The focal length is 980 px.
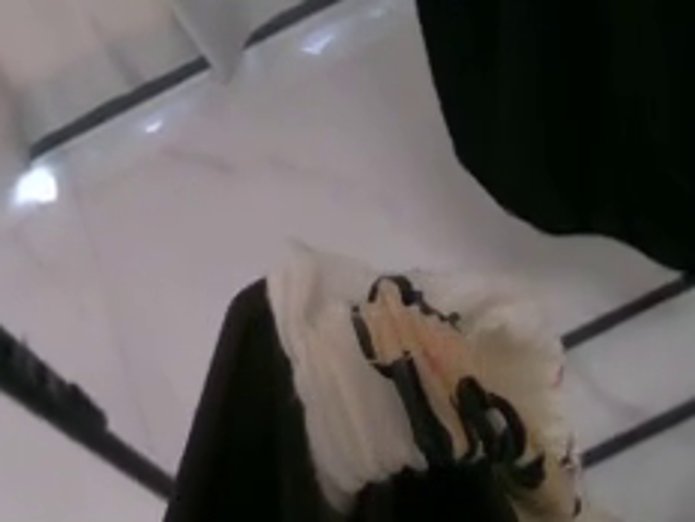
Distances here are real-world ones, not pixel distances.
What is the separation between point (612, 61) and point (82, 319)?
1.011 meters

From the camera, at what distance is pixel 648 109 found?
0.602 meters

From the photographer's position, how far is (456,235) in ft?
4.403

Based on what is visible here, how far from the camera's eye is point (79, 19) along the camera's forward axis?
145.9 centimetres

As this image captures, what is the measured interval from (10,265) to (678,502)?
1.020 m

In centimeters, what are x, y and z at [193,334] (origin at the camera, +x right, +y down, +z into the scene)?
(-21.9, 10.4, 135.8)

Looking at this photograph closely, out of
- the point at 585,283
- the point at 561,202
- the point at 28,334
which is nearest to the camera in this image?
the point at 561,202

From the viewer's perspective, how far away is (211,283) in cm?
139.7

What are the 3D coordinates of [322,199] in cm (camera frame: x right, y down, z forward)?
(-4.0, -8.7, 142.4)

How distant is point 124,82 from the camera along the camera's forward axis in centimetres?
157.2

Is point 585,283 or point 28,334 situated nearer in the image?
point 585,283

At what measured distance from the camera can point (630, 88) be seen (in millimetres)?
602

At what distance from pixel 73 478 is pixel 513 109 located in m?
0.878

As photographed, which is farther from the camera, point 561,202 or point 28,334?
point 28,334

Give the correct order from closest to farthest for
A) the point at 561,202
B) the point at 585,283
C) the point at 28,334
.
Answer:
1. the point at 561,202
2. the point at 585,283
3. the point at 28,334

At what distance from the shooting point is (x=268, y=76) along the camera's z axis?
5.136 ft

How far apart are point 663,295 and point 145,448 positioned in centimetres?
68.7

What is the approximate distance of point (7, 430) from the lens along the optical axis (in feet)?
4.437

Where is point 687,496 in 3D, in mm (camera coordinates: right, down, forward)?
(371, 262, 1110)

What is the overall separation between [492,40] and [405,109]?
31.59 inches

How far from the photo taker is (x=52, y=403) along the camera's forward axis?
73.8 centimetres

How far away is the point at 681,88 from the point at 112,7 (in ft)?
3.561
